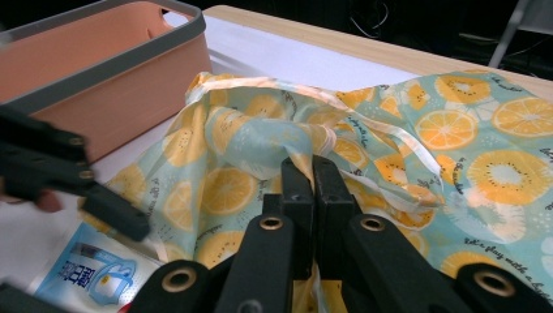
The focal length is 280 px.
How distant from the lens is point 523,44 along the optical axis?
141.8cm

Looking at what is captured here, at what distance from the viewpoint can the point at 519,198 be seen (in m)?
0.20

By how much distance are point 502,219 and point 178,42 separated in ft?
1.02

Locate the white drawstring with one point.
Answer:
(410, 145)

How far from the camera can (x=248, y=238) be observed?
0.208 ft

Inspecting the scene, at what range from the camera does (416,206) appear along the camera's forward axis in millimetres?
196

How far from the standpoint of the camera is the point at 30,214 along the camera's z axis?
0.25 meters

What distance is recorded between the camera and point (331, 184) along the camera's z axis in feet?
0.28

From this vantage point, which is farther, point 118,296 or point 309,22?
point 309,22

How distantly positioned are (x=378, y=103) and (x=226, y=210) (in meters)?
0.19

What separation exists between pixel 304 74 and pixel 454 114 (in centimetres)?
17.1

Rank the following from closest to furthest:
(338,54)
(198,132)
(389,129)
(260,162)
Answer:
(260,162) < (198,132) < (389,129) < (338,54)

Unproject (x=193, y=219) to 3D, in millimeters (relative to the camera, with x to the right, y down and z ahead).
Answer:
(-52, 40, 179)

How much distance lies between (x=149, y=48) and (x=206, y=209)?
170 millimetres

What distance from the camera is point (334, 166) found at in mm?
96

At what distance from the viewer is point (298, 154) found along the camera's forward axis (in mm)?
103

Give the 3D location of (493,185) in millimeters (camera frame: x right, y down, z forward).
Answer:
(161, 22, 208)
